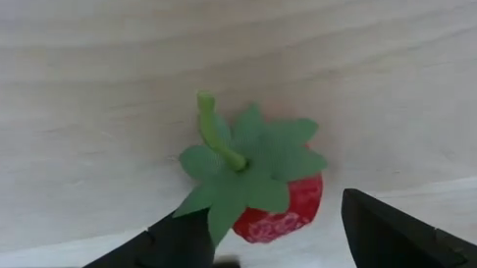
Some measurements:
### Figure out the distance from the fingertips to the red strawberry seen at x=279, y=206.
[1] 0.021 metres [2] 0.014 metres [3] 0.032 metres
3

